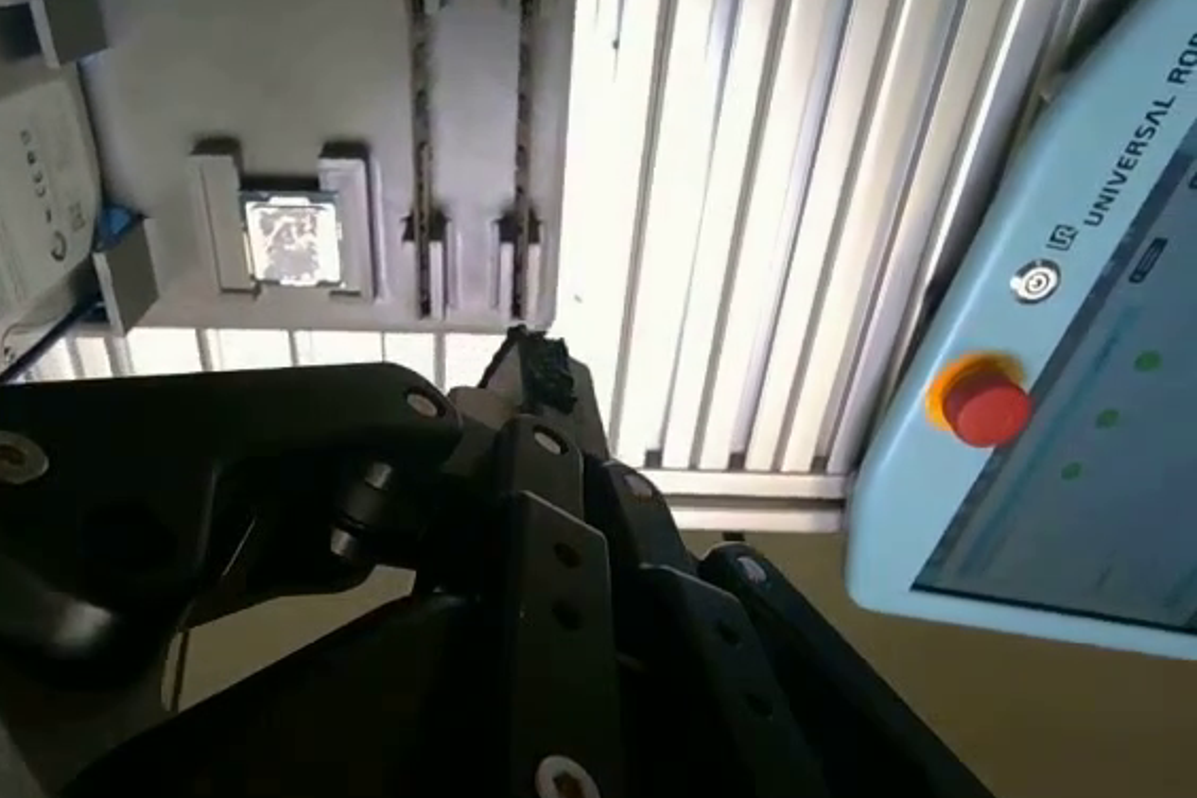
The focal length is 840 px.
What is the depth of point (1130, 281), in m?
0.315
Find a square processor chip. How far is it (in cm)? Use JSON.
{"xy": [289, 236], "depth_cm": 31.2}
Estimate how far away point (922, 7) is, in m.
0.290
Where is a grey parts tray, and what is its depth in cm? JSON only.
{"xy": [266, 41], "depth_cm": 28.6}
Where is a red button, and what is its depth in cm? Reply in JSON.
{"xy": [985, 397], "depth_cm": 31.6}
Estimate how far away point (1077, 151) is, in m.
0.285
